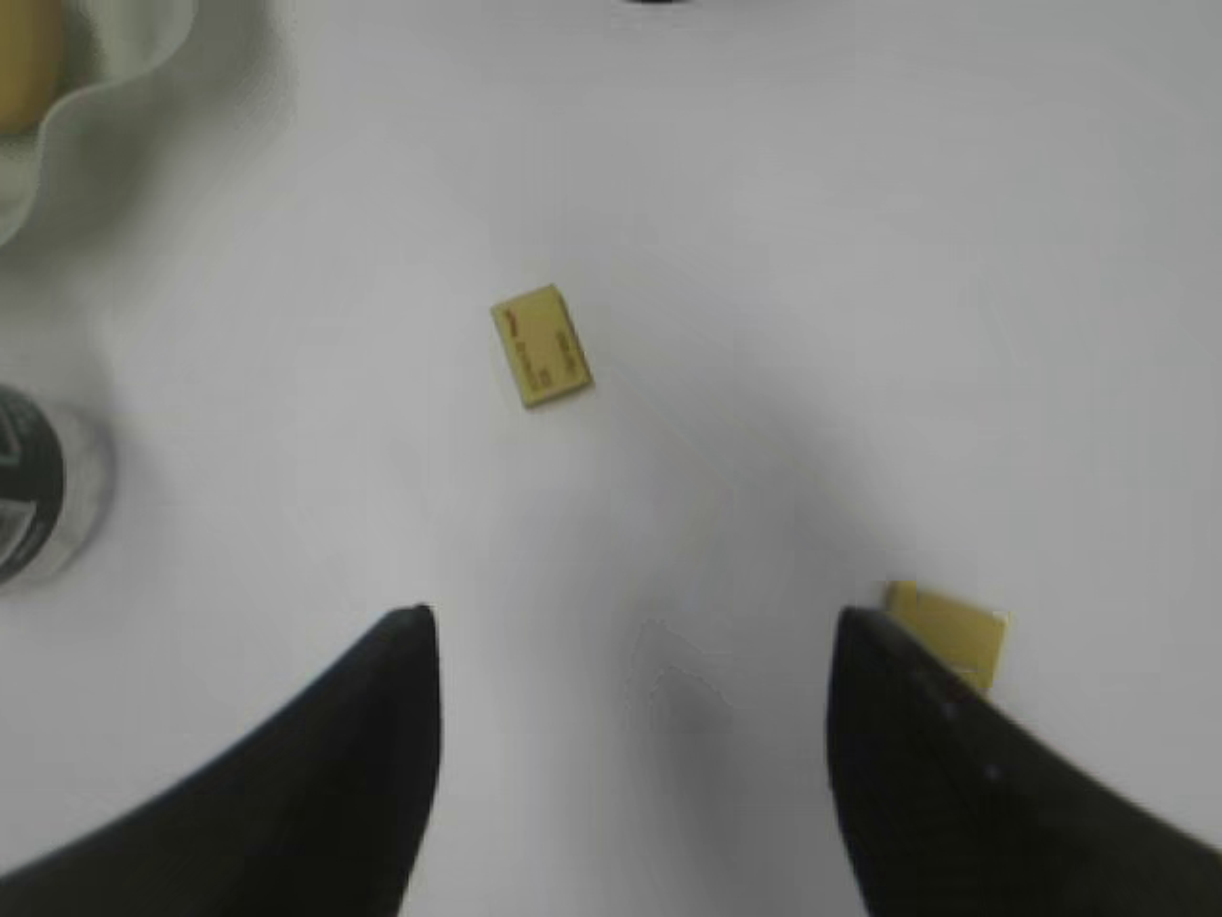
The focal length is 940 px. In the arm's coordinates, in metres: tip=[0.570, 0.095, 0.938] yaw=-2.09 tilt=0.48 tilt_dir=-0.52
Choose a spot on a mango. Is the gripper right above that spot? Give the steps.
Mango: at (23, 65)
Where the gripper would land: (619, 593)
Gap right in the picture: about -0.174 m
Gap up in the picture: about 0.152 m
Picture right, in the arm's axes = (cos(yaw), sin(yaw)) = (cos(-2.09), sin(-2.09)) = (-0.496, -0.868)
Picture up, in the arm's axes = (-sin(yaw), cos(yaw)) = (0.868, -0.496)
Move = gap right * picture right + gap up * picture up = -0.174 * (-0.496, -0.868) + 0.152 * (0.868, -0.496) = (0.218, 0.076) m
New position = tip + move = (0.570, 0.095) + (0.218, 0.076) = (0.788, 0.171) m
Distance to move = sqrt(0.218^2 + 0.076^2) = 0.231 m
Lined up (within 0.02 m)? 0.231 >= 0.02, so no
